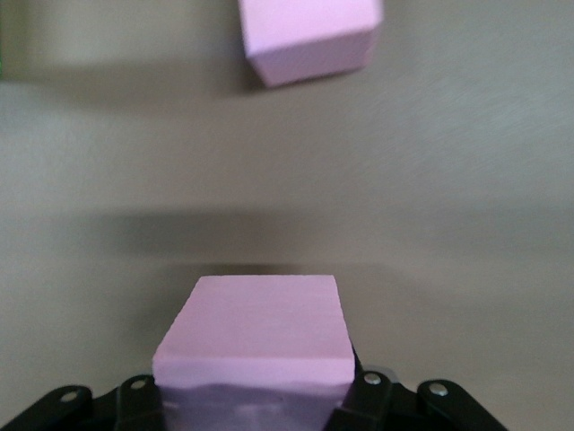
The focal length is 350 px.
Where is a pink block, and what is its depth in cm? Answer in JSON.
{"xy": [296, 39], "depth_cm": 15.4}
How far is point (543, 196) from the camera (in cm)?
20.4
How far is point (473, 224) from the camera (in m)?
0.210
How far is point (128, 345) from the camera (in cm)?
24.7
